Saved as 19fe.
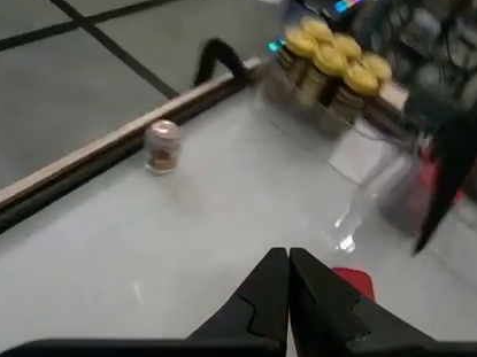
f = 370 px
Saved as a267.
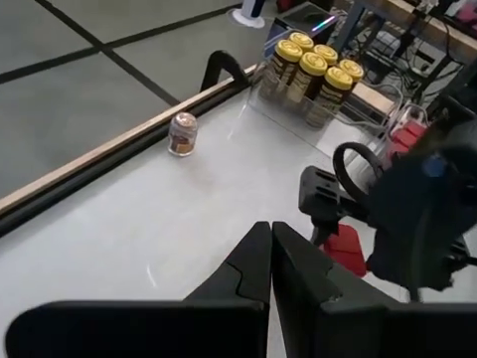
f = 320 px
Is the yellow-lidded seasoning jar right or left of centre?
right
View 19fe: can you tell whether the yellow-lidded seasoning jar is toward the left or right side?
right
